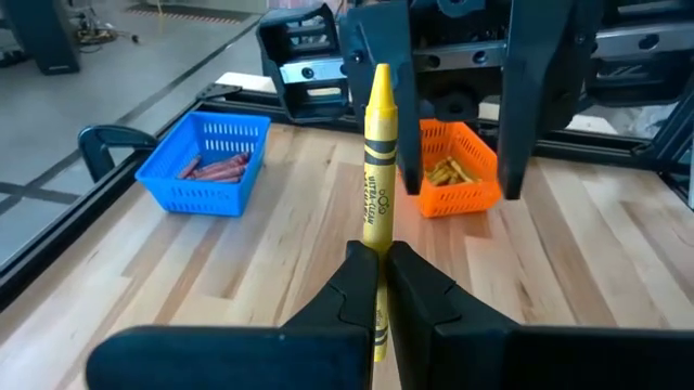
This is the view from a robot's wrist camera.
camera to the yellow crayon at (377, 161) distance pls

about 9.1 cm

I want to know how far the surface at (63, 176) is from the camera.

about 176.9 cm

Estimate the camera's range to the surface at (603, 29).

about 13.7 cm

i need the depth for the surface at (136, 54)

about 314.6 cm

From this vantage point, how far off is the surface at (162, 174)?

about 39.6 cm

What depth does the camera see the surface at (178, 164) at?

about 43.2 cm

